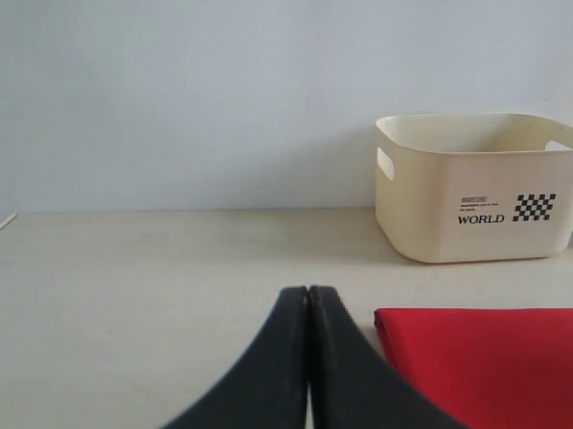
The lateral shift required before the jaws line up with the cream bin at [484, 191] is 19.5 centimetres to the right.
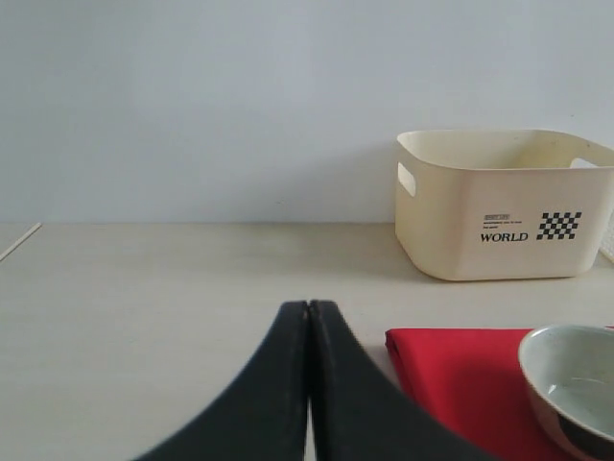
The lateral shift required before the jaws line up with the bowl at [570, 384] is 18.9 centimetres to the right.
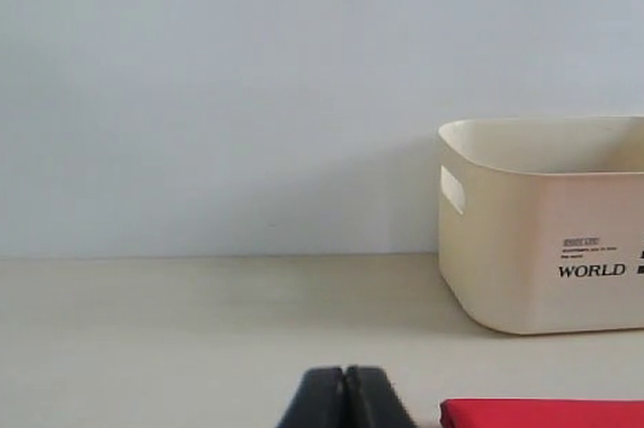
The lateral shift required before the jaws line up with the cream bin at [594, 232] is 19.3 centimetres to the right.
